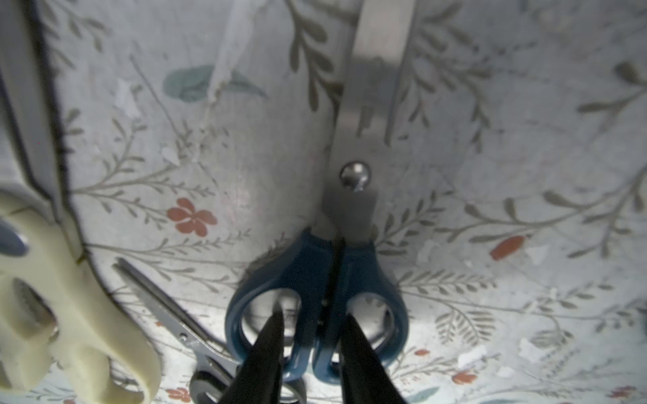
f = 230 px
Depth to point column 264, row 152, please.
Roughly 2.5 inches.
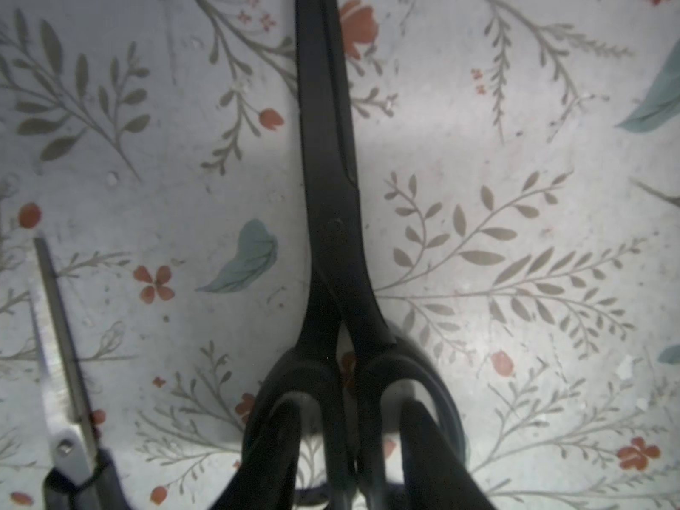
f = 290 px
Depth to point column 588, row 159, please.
Roughly 3.1 inches.
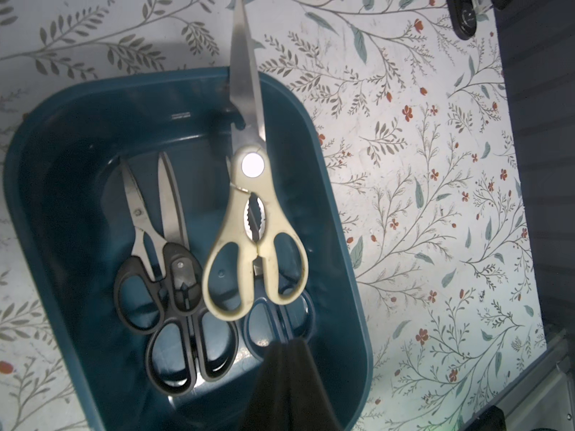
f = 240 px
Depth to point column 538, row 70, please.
Roughly 14.6 inches.
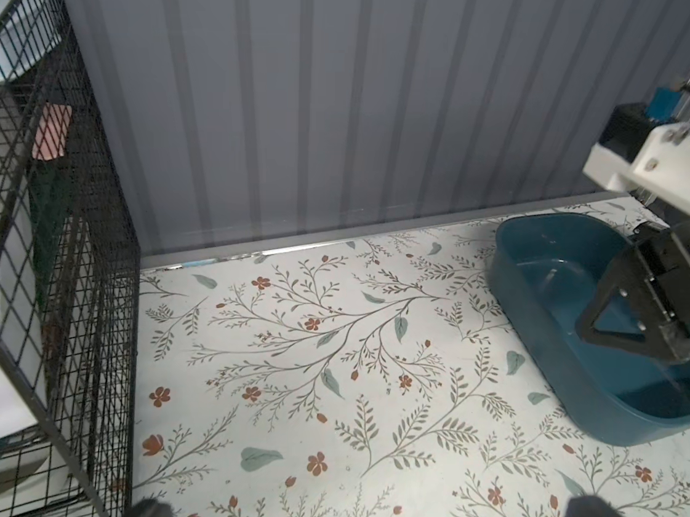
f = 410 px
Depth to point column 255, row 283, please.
Roughly 17.7 inches.
